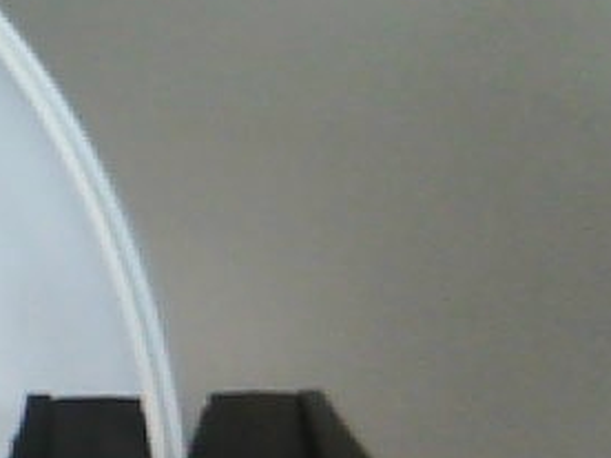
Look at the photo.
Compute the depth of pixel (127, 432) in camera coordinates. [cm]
In camera coordinates, pixel (127, 432) has a depth of 10.3cm.
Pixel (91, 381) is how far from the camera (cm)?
Along the camera's viewing axis, pixel (91, 381) is 13.2cm out.
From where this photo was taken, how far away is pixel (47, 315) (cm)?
The z-distance from the camera to pixel (47, 315) is 13.6cm.
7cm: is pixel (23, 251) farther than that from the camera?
yes
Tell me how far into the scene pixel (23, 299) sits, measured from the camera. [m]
The depth of pixel (23, 299) is 0.137m.
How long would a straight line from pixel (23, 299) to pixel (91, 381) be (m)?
distance from pixel (23, 299) to pixel (91, 381) is roughly 0.015m
